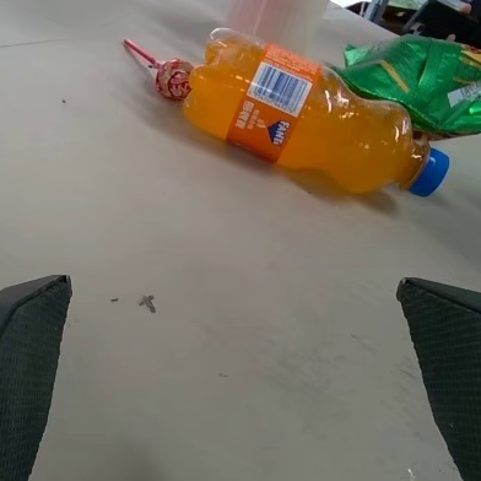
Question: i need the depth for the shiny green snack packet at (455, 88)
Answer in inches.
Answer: roughly 10.5in

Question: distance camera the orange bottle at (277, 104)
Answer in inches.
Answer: roughly 9.5in

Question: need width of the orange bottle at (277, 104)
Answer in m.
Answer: roughly 0.050m

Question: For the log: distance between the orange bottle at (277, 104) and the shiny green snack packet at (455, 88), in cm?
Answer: roughly 11.1cm

